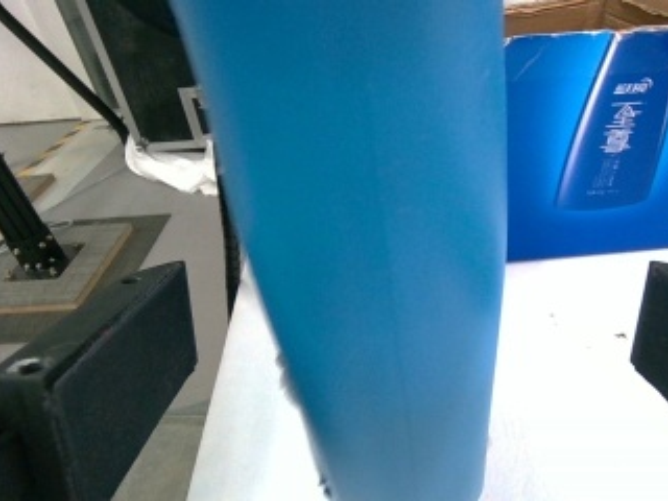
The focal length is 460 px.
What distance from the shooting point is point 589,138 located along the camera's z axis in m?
0.275

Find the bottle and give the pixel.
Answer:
(368, 239)

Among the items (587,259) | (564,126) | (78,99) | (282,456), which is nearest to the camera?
(282,456)

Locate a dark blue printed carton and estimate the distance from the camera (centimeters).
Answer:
[648,136], 27.2 centimeters

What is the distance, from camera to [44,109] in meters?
3.099

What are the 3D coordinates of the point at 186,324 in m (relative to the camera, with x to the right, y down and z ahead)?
(-0.029, 0.015, 0.093)

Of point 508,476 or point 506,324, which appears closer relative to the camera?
point 508,476

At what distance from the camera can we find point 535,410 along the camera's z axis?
24.3 centimetres

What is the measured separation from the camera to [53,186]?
223.8 centimetres

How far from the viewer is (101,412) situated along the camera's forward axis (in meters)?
0.066

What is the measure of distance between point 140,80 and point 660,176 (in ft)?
7.592

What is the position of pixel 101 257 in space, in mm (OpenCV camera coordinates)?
(-809, 25, 1653)

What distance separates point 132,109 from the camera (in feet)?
7.438

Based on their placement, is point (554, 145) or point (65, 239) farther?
point (65, 239)

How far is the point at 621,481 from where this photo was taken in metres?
0.208

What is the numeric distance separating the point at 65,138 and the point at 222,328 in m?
2.076

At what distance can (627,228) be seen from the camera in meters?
0.318

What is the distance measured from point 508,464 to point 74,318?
0.220 m
